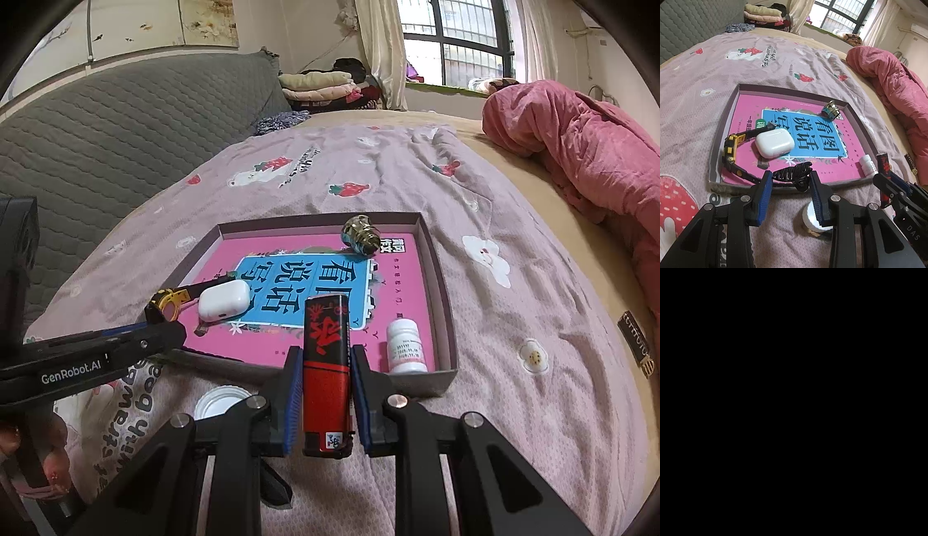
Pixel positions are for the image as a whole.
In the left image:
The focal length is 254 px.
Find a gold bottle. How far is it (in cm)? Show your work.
Pixel: (361, 235)
Edge pixels: (348, 219), (373, 253)
Apparent size = √((373 - 348)² + (253 - 219)²) = 42 px
True size ≈ 4.8 cm
Distance from the camera = focal length × true size / apparent size = 254 × 4.8 / 42 = 29.0 cm
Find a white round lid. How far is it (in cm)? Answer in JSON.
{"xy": [219, 401], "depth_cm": 17.4}
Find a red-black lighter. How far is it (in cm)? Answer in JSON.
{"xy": [327, 359], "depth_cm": 11.2}
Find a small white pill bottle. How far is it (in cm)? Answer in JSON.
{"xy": [407, 347], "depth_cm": 16.7}
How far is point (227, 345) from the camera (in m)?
0.22
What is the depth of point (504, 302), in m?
0.20
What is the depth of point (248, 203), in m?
0.45
